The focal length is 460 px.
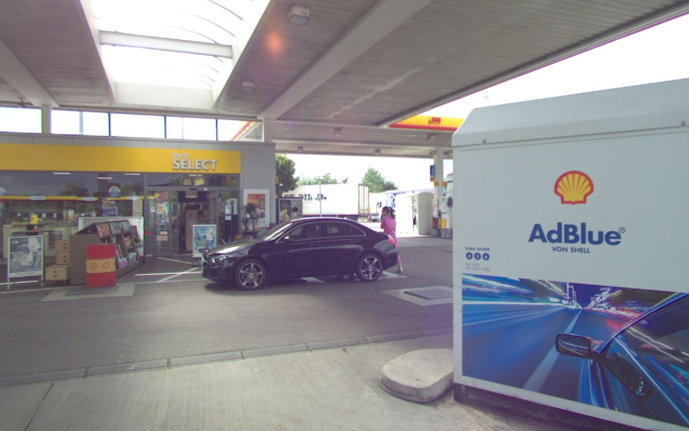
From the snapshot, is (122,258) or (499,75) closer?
(499,75)

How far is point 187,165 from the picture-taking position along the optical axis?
52.7 feet

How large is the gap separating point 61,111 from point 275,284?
1025 centimetres

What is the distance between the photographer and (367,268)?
34.7ft

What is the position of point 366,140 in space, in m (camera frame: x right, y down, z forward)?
(1.13, -3.68, 23.49)

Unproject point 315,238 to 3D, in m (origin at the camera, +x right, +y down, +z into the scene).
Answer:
(-0.69, 0.54, 11.10)

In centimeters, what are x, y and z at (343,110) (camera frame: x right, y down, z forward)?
(-3, -364, 1649)

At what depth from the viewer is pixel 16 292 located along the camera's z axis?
9.57m

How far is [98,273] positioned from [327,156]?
20064 millimetres

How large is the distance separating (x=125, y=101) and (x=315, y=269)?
366 inches

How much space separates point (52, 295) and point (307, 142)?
50.5 ft

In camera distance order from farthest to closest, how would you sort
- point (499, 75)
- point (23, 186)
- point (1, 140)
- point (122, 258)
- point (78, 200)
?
point (78, 200)
point (23, 186)
point (1, 140)
point (122, 258)
point (499, 75)

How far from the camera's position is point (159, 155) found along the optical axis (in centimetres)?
1571

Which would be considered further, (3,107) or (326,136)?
(326,136)

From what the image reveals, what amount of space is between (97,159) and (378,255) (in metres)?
10.2

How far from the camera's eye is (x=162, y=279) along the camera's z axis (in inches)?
439

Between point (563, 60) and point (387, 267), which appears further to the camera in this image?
point (387, 267)

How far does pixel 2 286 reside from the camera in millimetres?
10362

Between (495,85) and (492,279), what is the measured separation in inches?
318

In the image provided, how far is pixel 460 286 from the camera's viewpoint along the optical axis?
9773mm

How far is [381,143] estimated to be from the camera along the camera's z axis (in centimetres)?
2445

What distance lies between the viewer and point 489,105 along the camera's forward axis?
3.58 m

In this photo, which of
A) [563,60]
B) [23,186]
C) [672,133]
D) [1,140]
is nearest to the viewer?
[672,133]
